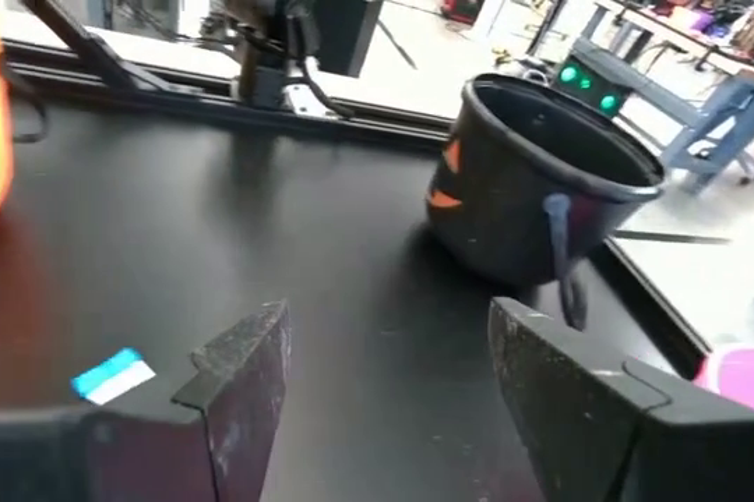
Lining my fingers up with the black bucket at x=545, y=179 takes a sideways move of 12.7 centimetres right.
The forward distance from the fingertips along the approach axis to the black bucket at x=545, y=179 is 21.6 centimetres.
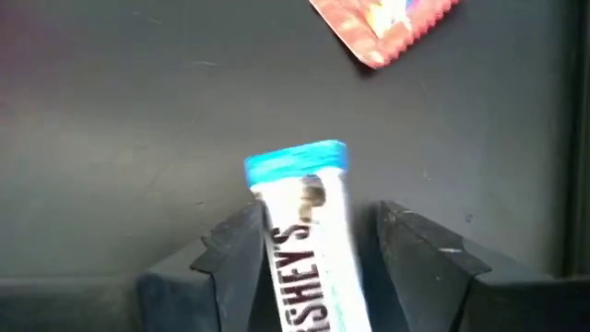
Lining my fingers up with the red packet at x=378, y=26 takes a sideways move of 2.6 centimetres right.
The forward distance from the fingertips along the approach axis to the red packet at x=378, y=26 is 4.4 centimetres.
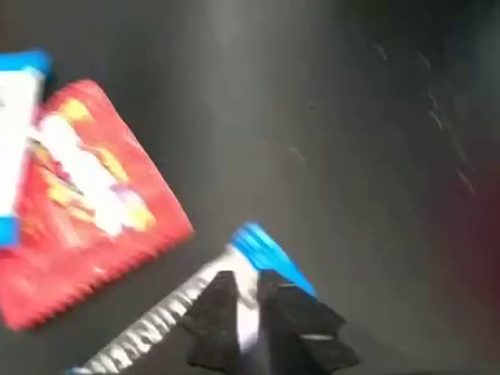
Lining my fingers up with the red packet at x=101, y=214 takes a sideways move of 5.1 centimetres left.
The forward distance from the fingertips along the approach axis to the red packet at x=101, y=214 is 5.7 centimetres.
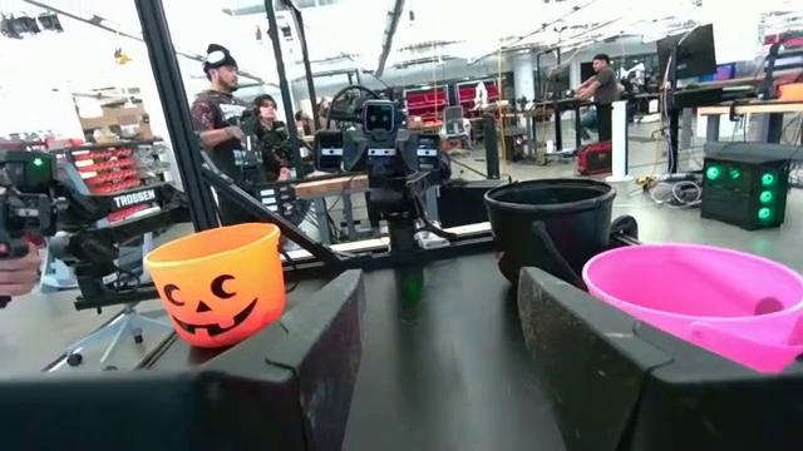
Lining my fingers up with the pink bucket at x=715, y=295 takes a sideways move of 27.7 centimetres right.
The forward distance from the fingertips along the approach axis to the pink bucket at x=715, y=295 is 22.6 centimetres.
